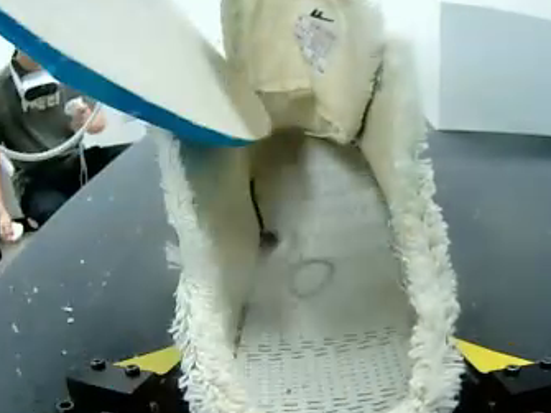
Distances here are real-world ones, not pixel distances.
How far is the spot at pixel <523, 303> located from the spot at pixel <433, 343>? Tell me briefly.

Around 0.085 meters, point to point.

distance from camera to the spot at pixel <165, 252>? Tell me briefly.

Roughly 0.188 meters from the viewpoint.

Determine the distance from the spot at pixel <111, 250> to the spot at pixel <143, 152>. Tell me briefly.

I'd say 0.210 meters.

